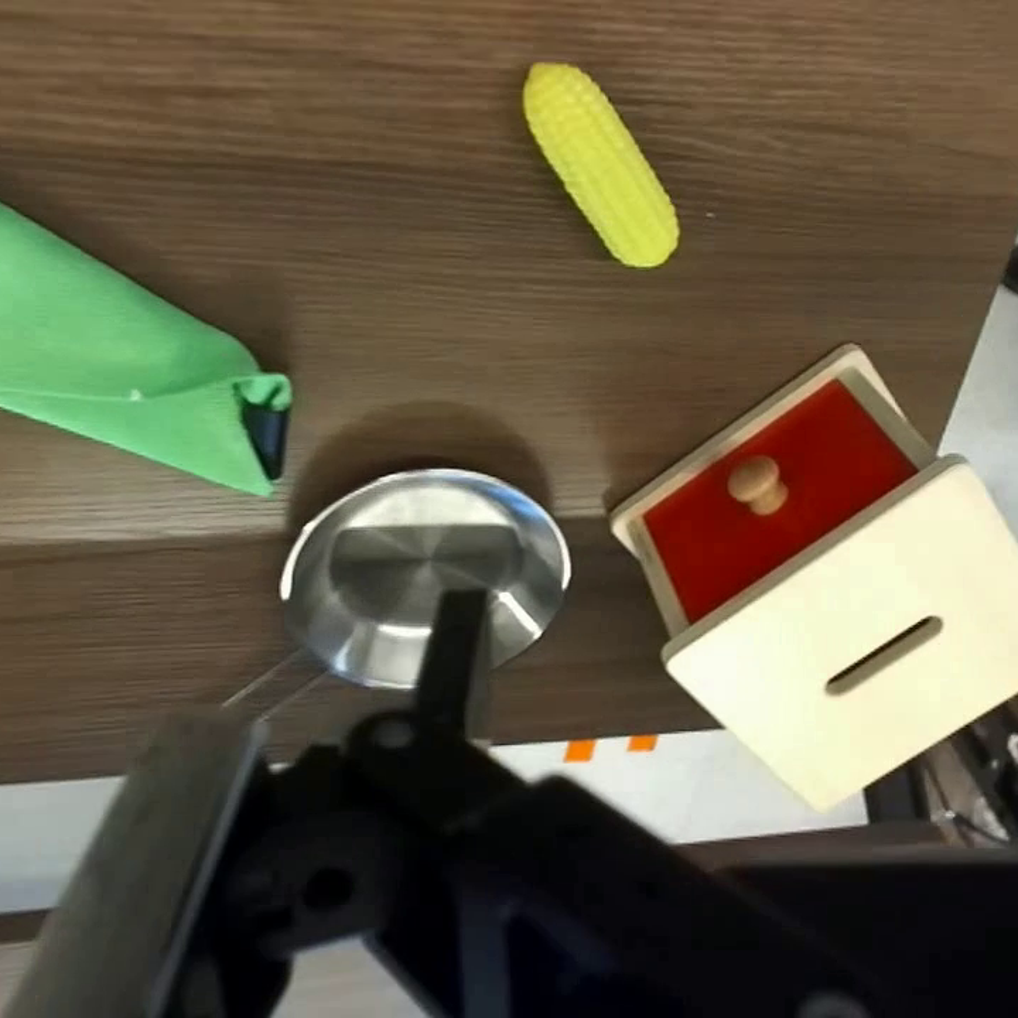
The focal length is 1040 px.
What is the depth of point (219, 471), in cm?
45.8
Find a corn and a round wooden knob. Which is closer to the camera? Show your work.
Corn: pixel (591, 150), depth ≈ 39.3 cm
Round wooden knob: pixel (754, 485), depth ≈ 49.0 cm
Compare the depths: 39.3 < 49.0
Answer: corn
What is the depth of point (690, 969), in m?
0.07
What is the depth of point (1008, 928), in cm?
8.8
